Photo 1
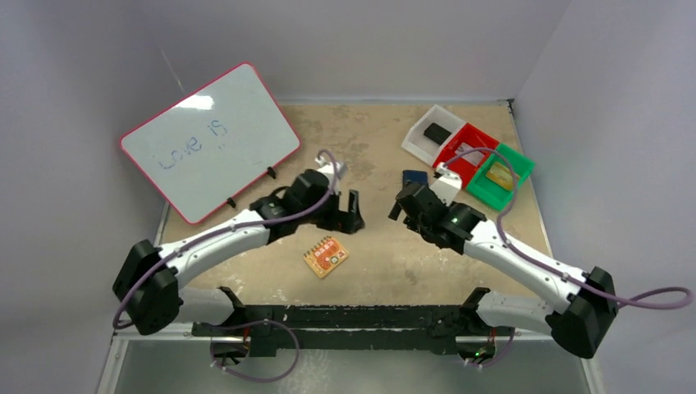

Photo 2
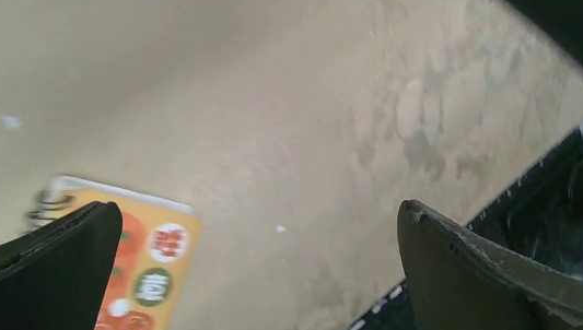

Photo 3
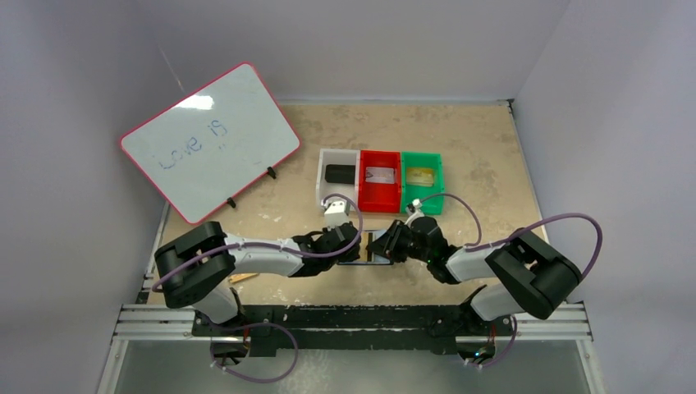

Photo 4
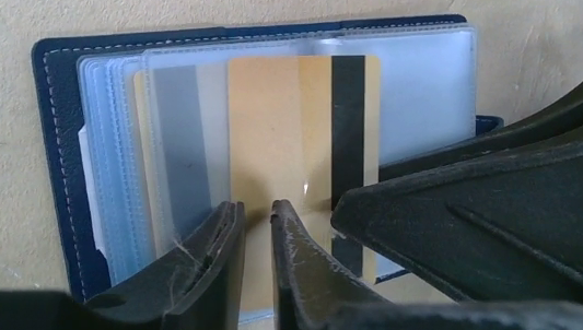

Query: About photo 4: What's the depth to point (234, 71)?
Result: ~14.2 centimetres
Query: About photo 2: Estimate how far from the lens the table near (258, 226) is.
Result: ~29.7 centimetres
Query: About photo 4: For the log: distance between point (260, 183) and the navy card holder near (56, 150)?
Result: ~6.3 centimetres
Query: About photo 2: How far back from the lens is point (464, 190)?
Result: ~38.2 centimetres
